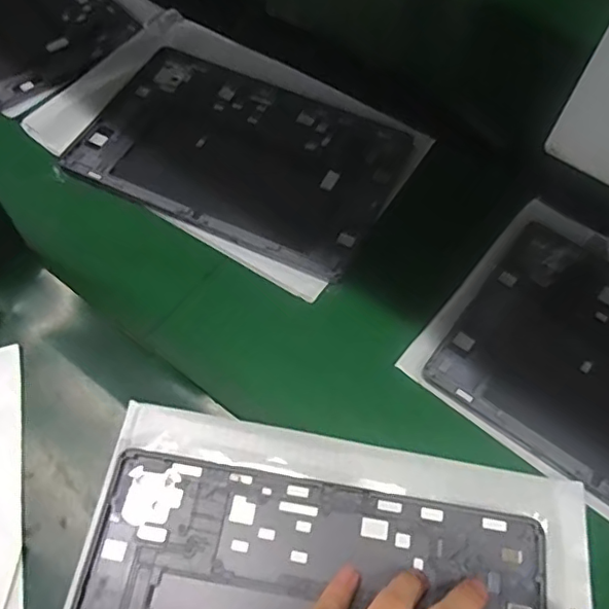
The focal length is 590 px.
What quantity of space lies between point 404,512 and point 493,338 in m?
0.142

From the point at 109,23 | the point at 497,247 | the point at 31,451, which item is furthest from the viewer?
the point at 109,23

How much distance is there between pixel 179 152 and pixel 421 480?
323 millimetres

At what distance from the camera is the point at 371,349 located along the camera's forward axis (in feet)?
1.358

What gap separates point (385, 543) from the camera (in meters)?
0.341

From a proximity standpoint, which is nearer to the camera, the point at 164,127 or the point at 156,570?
the point at 156,570

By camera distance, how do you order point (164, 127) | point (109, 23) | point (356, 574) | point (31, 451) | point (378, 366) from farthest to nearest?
point (109, 23)
point (164, 127)
point (378, 366)
point (31, 451)
point (356, 574)

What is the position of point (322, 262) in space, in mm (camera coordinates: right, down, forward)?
(14, -32, 445)

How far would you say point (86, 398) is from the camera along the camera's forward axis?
374 mm

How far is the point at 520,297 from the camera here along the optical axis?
1.419 feet

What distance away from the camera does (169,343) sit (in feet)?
1.318

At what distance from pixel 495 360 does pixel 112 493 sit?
0.264 meters

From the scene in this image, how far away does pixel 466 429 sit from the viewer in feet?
1.269

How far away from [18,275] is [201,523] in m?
0.220

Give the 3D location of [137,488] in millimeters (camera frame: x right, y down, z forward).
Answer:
(-100, 110, 351)

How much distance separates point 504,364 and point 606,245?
137mm

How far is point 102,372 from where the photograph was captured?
14.93 inches

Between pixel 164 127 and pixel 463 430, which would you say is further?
pixel 164 127

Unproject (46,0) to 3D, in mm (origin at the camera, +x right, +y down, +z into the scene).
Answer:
(-274, -323, 625)

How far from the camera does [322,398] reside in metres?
0.407

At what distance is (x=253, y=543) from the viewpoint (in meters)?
0.338

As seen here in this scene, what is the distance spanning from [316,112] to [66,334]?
0.291 meters

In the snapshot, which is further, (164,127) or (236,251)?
(164,127)
